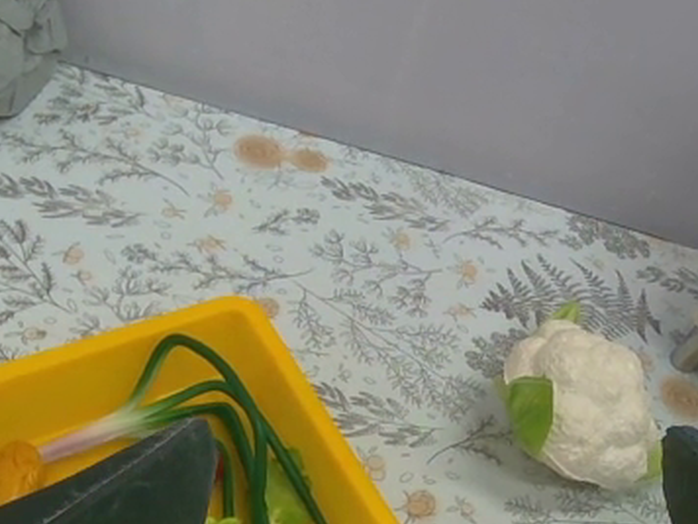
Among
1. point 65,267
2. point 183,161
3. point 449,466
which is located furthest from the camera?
point 183,161

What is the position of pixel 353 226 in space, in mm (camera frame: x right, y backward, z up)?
(5, -610, 27)

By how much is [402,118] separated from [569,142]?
14.3cm

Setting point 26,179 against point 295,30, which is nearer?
point 26,179

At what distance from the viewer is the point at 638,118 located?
0.625 m

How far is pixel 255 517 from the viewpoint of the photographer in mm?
408

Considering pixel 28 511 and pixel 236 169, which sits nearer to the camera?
pixel 28 511

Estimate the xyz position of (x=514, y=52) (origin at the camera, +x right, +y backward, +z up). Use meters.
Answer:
(0.130, -0.609, 0.163)

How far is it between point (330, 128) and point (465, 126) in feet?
0.381

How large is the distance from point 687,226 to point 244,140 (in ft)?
1.312

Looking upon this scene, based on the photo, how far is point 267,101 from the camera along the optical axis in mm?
676

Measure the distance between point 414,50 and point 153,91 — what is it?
218 mm

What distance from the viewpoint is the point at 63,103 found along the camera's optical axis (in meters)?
0.639

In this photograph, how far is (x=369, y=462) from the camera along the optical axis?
471 millimetres

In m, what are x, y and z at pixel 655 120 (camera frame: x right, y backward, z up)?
(0.252, -0.622, 0.117)

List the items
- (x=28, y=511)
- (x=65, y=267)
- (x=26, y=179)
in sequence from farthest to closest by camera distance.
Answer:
(x=26, y=179) → (x=65, y=267) → (x=28, y=511)

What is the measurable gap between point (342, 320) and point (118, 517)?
0.435 m

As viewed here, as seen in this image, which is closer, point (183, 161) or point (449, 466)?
point (449, 466)

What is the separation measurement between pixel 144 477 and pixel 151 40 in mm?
590

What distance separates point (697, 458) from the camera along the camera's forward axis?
123 mm

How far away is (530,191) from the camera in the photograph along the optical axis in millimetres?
688

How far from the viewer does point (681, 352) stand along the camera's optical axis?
0.573 m

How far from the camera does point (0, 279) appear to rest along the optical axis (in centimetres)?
51.3
